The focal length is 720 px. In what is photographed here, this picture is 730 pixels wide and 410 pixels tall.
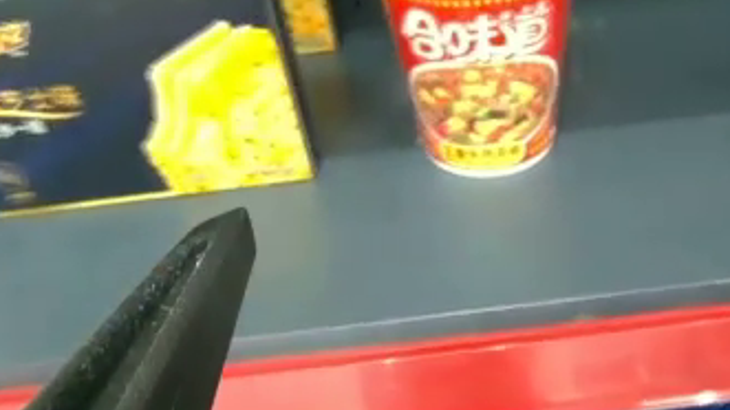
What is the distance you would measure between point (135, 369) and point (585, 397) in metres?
0.214

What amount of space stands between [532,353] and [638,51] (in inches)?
9.35

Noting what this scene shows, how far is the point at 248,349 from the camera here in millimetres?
286

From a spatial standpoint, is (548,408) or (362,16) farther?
(362,16)

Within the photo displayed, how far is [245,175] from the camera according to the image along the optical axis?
360mm

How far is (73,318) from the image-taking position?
1.023 ft

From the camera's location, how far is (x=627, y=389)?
264 millimetres

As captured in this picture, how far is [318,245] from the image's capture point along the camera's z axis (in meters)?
0.324

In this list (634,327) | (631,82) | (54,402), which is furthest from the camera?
(631,82)

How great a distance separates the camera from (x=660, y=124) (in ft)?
1.182

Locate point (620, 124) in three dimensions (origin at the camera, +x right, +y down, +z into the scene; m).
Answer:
(0.134, -0.042, 0.366)

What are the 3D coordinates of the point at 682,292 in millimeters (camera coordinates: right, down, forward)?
(125, 34, 267)

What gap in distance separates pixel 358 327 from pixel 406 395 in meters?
0.033

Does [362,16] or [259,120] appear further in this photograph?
[362,16]

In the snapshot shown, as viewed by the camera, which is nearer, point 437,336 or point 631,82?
point 437,336

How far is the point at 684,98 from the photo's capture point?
0.376m

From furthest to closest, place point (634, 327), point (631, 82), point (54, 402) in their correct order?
point (631, 82) → point (634, 327) → point (54, 402)

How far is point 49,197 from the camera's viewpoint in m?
0.371

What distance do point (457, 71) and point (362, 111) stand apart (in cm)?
10.9

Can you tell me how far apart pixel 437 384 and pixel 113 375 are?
7.57 inches

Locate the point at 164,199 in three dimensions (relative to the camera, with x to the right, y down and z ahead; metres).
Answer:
(-0.095, -0.002, 0.369)

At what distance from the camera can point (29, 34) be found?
0.324 metres

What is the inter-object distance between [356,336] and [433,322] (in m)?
0.031
